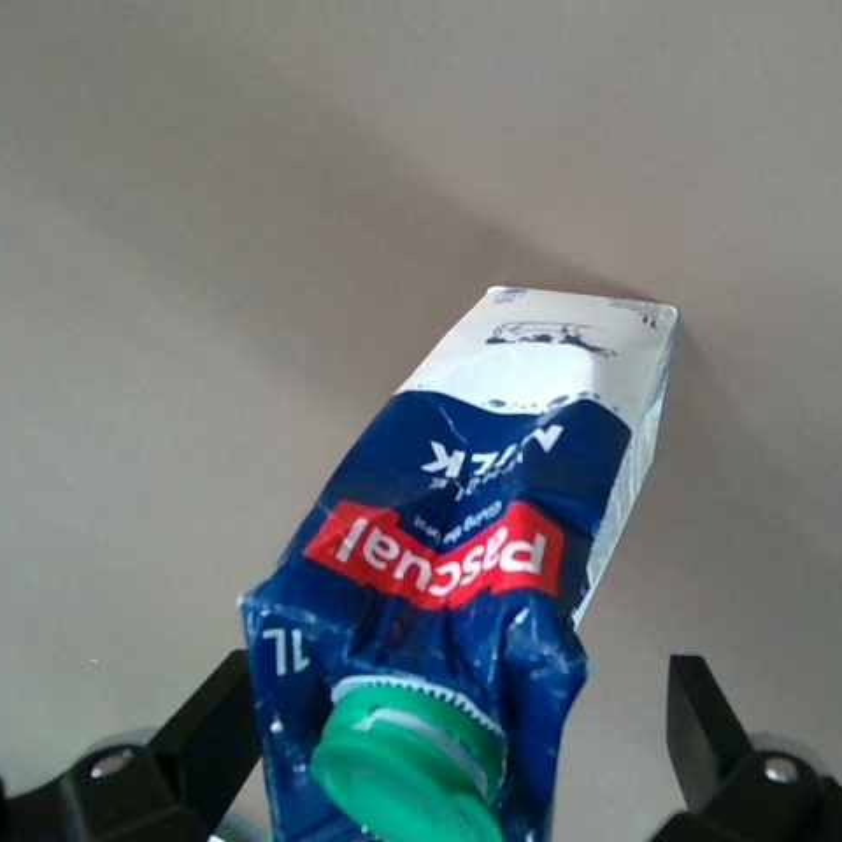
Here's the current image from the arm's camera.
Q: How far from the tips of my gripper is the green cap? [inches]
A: Straight-line range from the fingertips to the green cap: 2.6 inches.
